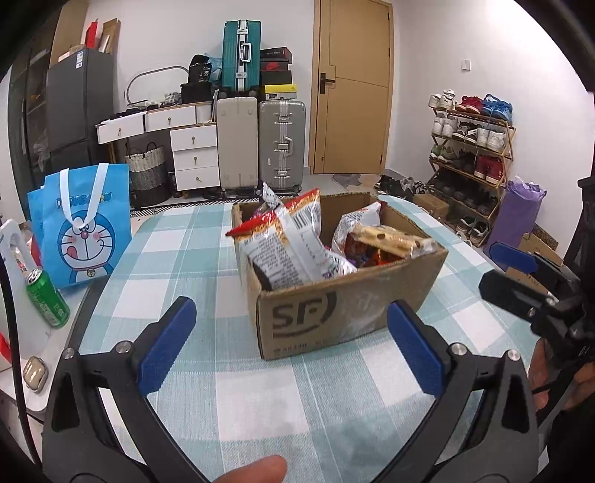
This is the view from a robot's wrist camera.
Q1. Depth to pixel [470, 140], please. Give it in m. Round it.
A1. 1.11

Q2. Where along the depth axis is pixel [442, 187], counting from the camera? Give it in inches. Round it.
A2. 60

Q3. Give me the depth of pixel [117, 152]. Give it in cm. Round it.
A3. 147

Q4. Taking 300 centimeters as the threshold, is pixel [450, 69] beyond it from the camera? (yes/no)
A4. No.

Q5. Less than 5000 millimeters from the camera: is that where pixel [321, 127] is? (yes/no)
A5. Yes.

